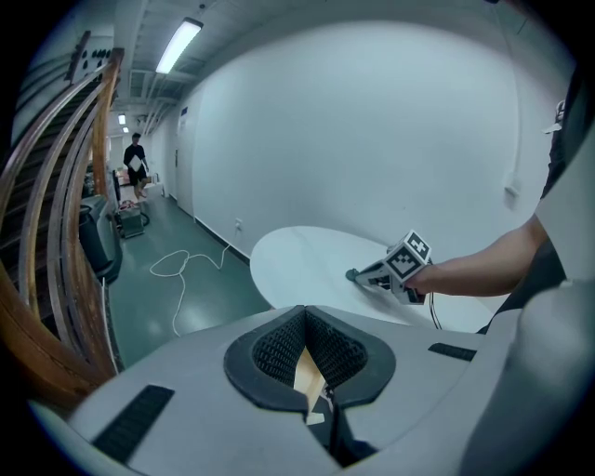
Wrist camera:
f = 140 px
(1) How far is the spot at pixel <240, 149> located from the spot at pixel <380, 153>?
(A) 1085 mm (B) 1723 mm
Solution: A
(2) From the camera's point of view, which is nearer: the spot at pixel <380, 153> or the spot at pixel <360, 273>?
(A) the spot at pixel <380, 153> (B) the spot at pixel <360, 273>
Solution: B
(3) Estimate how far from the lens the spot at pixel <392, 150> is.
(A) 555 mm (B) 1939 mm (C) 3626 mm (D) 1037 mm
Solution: A
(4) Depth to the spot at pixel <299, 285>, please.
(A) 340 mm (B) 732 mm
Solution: A
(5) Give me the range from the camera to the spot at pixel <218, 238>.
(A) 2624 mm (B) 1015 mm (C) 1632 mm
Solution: C
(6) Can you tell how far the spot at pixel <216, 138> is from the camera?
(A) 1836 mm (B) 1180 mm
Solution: B
